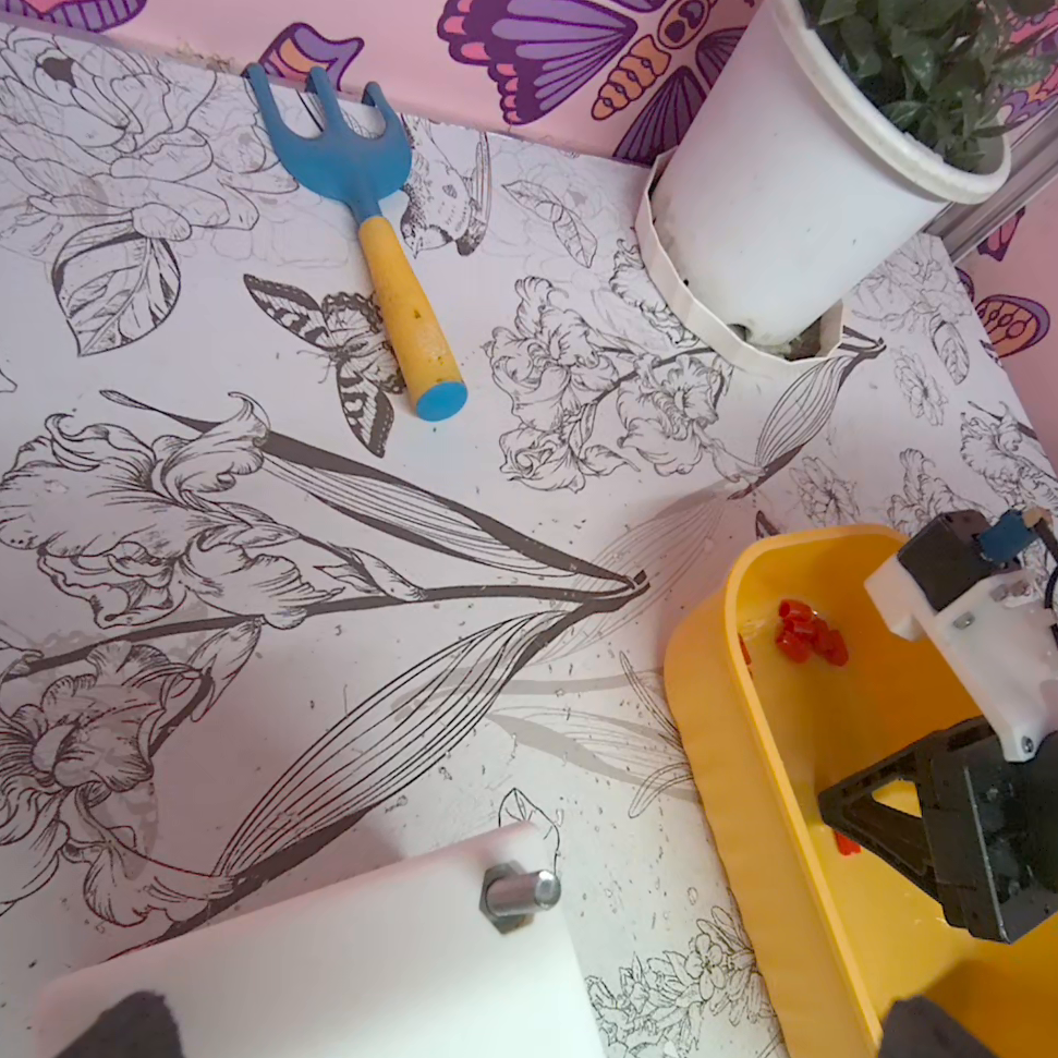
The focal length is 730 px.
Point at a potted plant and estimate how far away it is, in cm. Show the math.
Location: (848, 130)
Edge pixels: (728, 63), (978, 202)
Size in pixels = √((978 - 728)² + (202 - 63)²) = 286 px
True size ≈ 14.6 cm
Depth = focal length · true size / size in pixels = 730 · 14.6 / 286 = 37.3 cm
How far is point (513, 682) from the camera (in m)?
0.320
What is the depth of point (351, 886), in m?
0.159
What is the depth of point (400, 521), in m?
0.323
